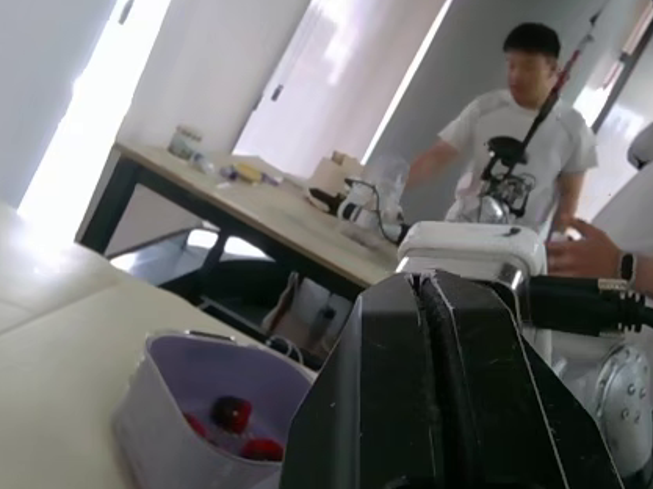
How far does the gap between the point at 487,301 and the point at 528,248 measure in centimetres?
10.8

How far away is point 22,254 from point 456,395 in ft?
2.175

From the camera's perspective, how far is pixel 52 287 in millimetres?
607

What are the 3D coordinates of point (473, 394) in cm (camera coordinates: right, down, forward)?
(1.5, 1.5, 6.2)

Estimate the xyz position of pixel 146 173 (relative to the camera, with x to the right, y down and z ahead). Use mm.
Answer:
(-409, -162, 1429)

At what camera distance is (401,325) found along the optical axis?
7.2cm

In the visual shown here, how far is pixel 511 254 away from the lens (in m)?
0.176

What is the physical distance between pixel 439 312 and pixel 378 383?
0.054 feet

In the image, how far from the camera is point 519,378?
6.5 centimetres

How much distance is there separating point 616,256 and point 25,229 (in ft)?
2.629

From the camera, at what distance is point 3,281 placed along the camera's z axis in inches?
22.48

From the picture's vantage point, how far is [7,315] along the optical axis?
521mm

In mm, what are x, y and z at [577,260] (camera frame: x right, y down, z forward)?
(378, 25, 906)

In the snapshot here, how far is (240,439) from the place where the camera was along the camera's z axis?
0.486m

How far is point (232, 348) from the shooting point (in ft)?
1.663

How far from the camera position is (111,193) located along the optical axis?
1428 millimetres

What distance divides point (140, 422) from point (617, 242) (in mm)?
894
